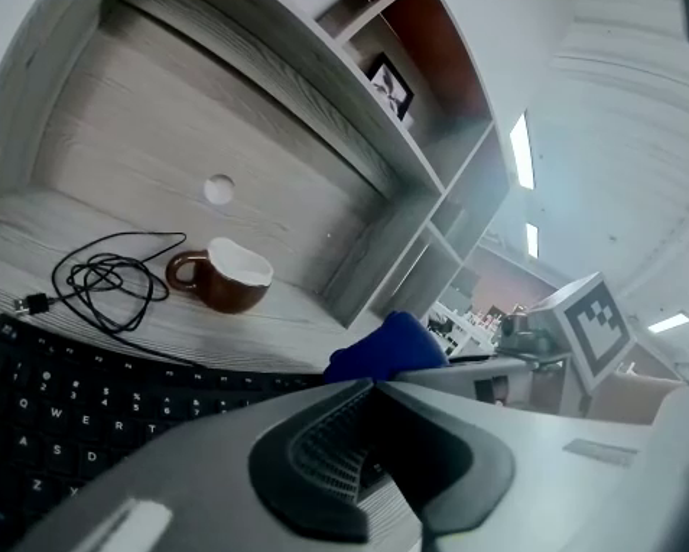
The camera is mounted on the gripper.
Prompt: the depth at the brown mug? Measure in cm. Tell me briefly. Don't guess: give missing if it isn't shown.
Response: Close to 23 cm.

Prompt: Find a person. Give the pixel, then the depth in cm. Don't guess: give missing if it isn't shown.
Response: missing

